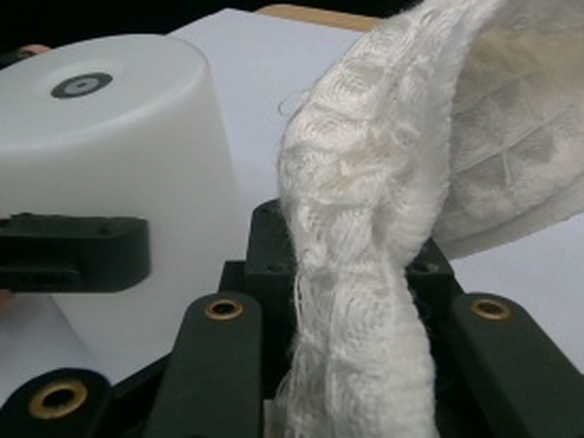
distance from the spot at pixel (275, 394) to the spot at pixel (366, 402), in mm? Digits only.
22
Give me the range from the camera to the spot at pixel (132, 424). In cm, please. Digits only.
6.3
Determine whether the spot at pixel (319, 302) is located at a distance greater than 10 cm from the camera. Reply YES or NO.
NO
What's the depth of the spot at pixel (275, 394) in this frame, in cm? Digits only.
7.7
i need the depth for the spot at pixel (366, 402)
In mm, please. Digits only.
60
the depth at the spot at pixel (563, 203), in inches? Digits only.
4.8
